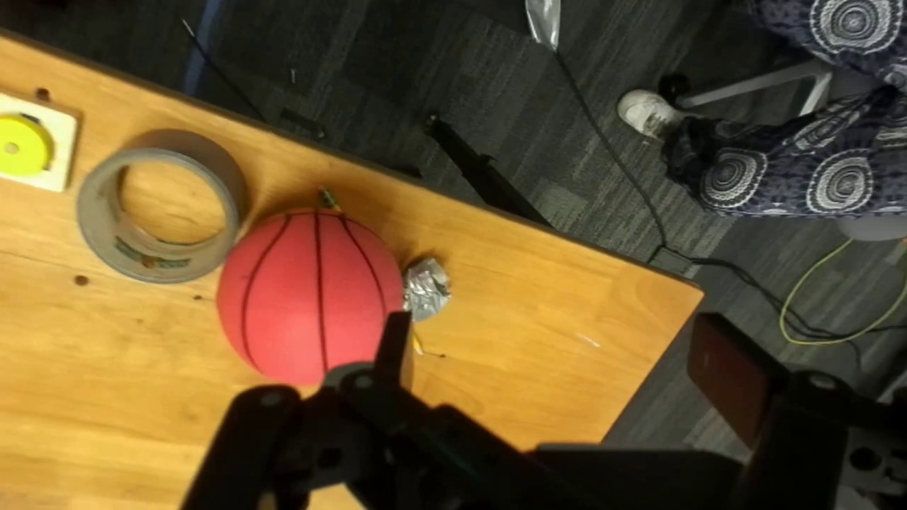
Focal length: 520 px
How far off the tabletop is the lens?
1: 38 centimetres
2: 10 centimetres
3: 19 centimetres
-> 1: 38 centimetres
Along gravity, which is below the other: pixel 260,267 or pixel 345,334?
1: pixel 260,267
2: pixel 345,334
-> 1: pixel 260,267
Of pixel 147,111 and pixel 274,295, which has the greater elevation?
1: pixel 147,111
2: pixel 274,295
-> 2: pixel 274,295
